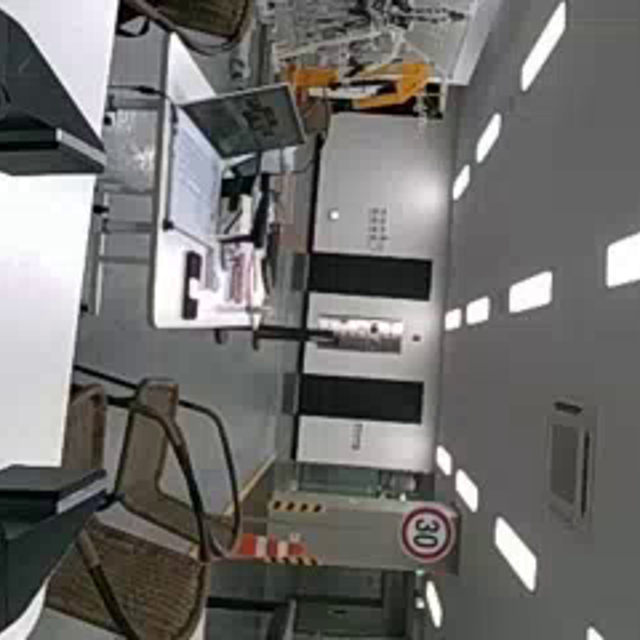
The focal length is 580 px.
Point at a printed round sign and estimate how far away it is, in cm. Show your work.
Location: (425, 529)
Edges: (428, 508), (428, 561)
Apparent size = 561 − 508 = 53 px
Actual size ≈ 42.8 cm
Distance from the camera = focal length × actual size / apparent size = 580 × 42.8 / 53 = 468.4 cm
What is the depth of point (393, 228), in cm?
927.4
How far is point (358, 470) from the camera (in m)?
9.811
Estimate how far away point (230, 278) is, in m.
1.696
